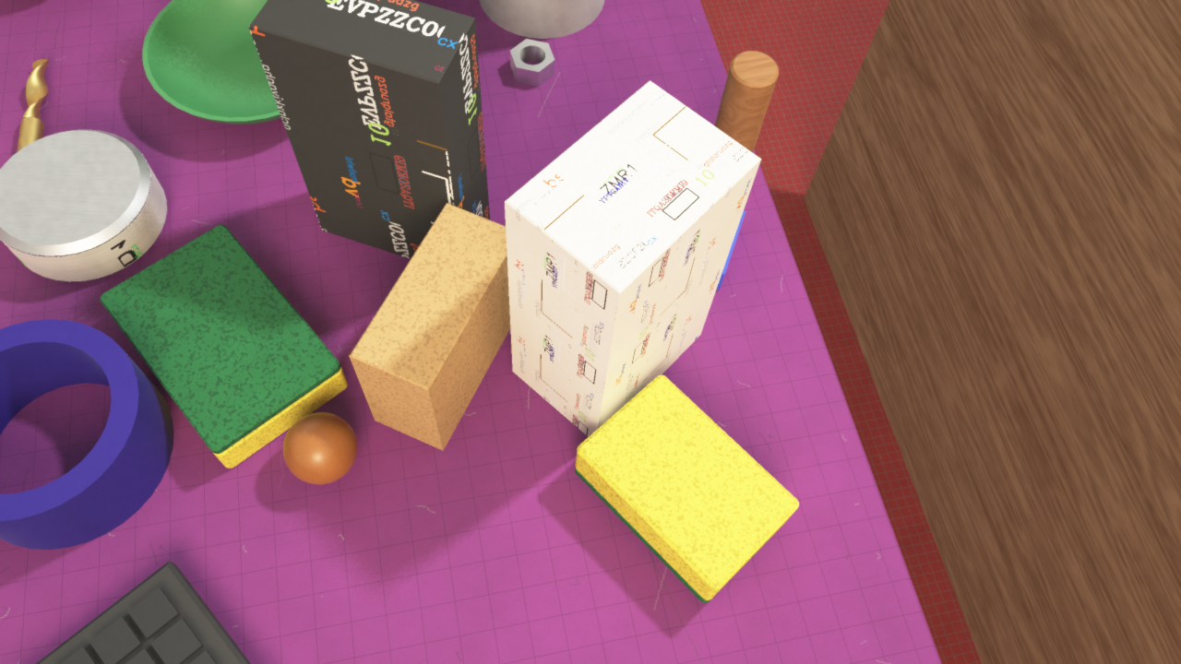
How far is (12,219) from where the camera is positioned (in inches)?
19.24

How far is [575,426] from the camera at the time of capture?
0.489m

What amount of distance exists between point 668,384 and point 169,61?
371 millimetres

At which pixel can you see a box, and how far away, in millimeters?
(437, 328), 424 millimeters

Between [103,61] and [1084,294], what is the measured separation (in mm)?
773

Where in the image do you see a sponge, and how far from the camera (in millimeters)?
[684, 487], 441 millimeters

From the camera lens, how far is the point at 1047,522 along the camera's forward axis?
35.10 inches

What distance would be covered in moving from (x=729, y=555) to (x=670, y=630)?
0.163ft

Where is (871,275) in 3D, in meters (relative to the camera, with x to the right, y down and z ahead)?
(0.359, -0.073, 1.178)

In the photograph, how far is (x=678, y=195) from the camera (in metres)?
0.368

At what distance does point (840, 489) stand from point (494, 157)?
283mm

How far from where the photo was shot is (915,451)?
113.5 centimetres

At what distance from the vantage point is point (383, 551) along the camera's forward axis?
1.484 feet

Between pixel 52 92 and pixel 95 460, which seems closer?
pixel 95 460

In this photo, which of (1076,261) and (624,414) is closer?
(624,414)

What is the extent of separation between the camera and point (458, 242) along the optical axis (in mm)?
446

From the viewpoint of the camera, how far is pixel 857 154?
1.162m

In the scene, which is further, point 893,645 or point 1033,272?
point 1033,272

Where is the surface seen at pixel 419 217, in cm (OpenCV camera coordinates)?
(-9.1, -6.1, 48.7)
